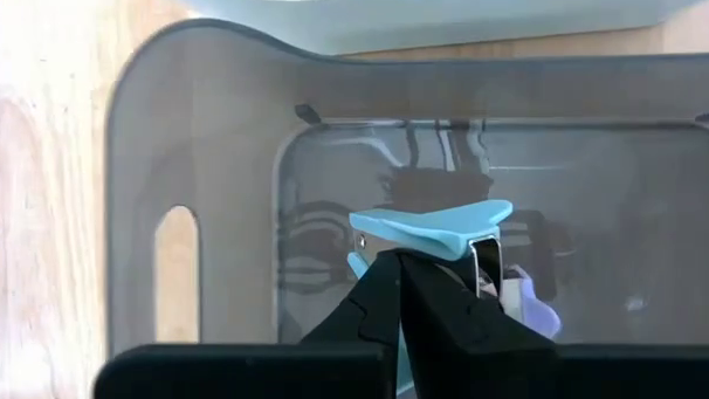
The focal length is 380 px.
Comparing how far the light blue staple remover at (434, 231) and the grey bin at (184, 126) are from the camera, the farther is the grey bin.
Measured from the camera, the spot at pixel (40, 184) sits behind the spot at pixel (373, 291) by 100 mm.
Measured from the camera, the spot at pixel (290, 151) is 162 mm away.
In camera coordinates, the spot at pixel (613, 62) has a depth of 141 mm.
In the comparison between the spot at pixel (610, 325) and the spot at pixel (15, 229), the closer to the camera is the spot at pixel (610, 325).
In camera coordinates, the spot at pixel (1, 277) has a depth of 180 mm.
